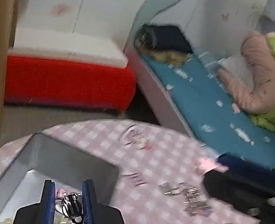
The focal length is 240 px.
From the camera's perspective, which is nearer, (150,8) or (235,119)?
(235,119)

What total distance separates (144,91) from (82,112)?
0.396m

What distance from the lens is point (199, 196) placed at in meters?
0.339

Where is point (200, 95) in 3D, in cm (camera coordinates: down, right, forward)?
(-9.1, 35.6, 132.5)

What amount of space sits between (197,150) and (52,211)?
36.1 centimetres

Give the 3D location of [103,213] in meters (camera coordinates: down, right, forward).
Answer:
(0.040, -0.012, 0.089)

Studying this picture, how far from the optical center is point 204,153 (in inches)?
16.76

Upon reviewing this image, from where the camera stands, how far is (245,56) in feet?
5.106

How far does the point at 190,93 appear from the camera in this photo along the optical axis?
4.236ft

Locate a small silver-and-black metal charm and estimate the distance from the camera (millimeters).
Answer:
[71,204], 118 millimeters

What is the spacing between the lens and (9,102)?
1.262 metres

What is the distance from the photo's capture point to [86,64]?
1243 mm

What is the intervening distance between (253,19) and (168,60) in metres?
1.073

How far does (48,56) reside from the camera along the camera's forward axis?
115.6cm

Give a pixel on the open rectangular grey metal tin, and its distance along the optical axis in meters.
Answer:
(101, 168), 0.232 meters

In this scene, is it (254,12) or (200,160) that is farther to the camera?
(254,12)

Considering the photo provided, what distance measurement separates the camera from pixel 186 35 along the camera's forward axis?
1753 millimetres

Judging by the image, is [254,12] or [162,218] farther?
[254,12]

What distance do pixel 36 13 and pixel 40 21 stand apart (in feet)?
0.191
